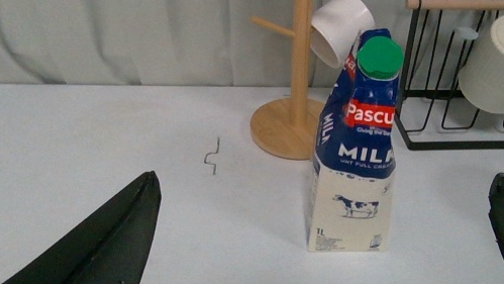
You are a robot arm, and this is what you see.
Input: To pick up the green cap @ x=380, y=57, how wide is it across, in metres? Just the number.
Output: 0.033
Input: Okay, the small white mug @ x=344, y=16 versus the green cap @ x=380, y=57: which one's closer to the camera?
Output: green cap
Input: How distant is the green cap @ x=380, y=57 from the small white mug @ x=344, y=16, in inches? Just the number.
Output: 7.6
